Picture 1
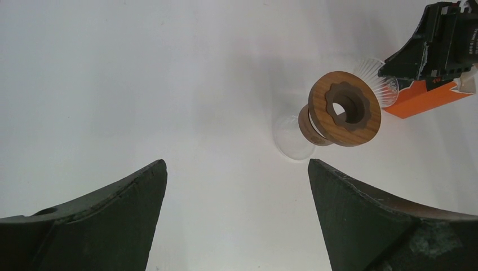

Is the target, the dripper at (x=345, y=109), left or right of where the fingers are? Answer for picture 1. Easy: right.
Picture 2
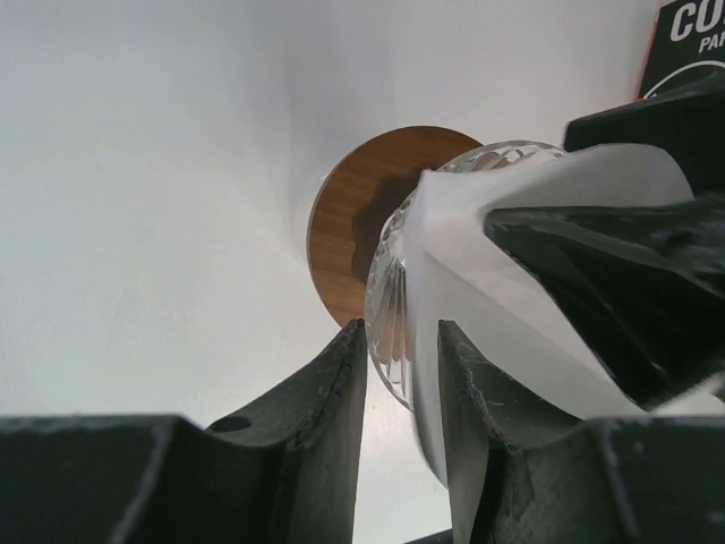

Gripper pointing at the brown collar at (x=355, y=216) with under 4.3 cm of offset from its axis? yes
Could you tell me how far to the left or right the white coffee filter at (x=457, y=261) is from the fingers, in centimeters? 1.7 cm right to line up with the white coffee filter at (x=457, y=261).
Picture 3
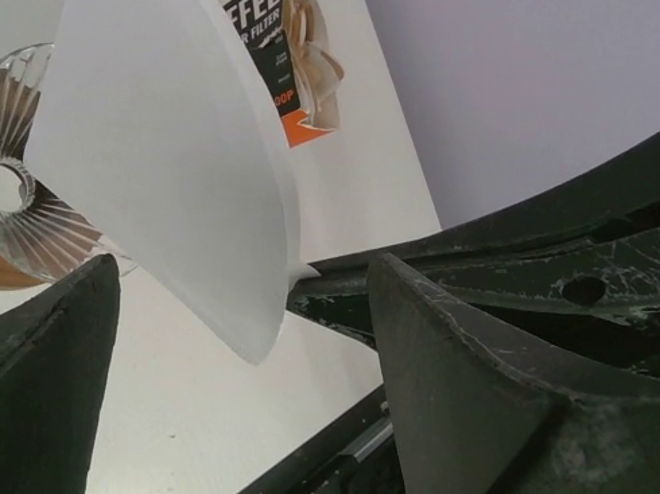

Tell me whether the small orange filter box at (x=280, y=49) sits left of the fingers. no
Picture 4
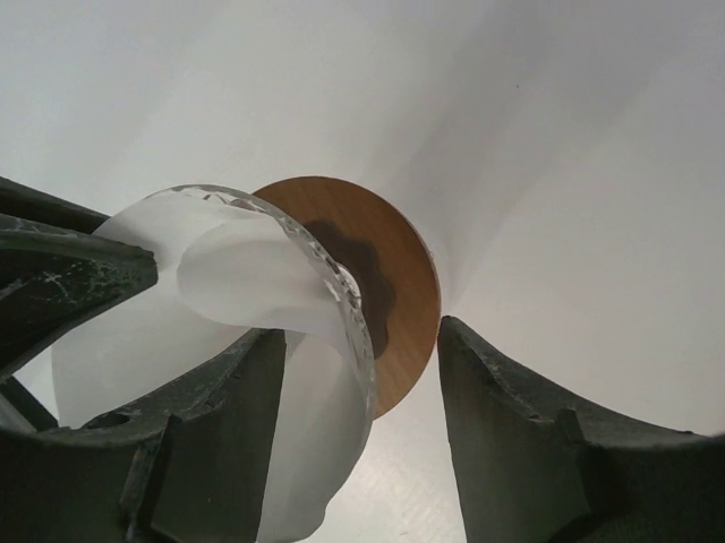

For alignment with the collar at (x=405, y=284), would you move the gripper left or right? It's right for the collar at (x=405, y=284).
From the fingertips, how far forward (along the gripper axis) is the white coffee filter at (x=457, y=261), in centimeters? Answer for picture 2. I'd say 1.9 cm.
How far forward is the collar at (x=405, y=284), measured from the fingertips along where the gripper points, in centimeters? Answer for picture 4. 2.9 cm forward.
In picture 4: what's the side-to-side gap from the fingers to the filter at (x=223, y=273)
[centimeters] 3.8 cm left, more or less.
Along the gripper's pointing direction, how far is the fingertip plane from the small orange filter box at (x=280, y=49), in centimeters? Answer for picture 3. Roughly 30.7 cm ahead of the tips.
